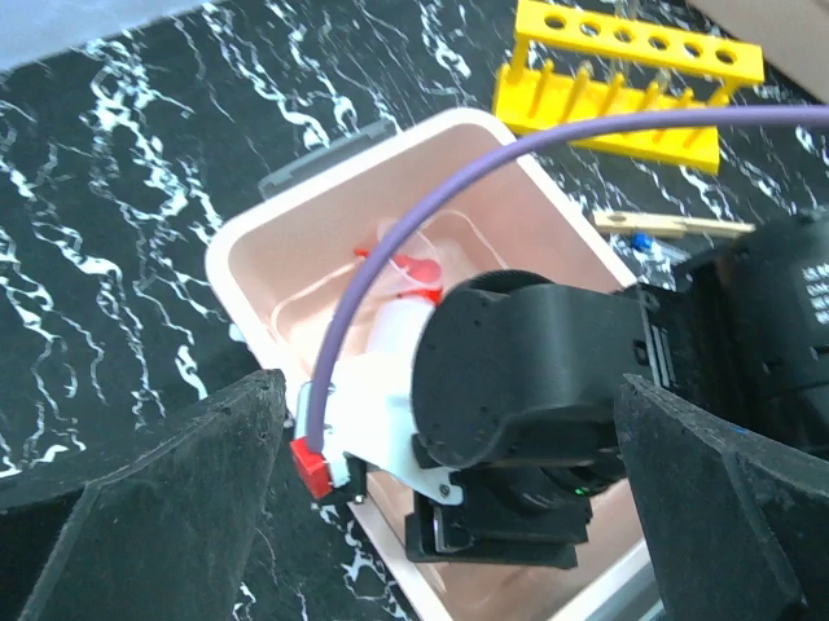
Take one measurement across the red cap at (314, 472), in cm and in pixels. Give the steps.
True span ≈ 2.6 cm
Edges: (298, 439), (325, 495)
Span in the image = √((325 − 298)² + (495 − 439)²) = 62 px
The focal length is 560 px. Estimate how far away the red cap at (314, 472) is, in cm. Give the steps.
Depth = focal length × true span ÷ span in the image = 560 × 2.6 ÷ 62 = 23.5 cm
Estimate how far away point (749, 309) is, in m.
0.170
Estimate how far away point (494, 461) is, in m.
0.166
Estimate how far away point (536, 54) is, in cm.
59.9
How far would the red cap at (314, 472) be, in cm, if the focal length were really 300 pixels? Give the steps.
Depth = focal length × true span ÷ span in the image = 300 × 2.6 ÷ 62 = 12.6 cm
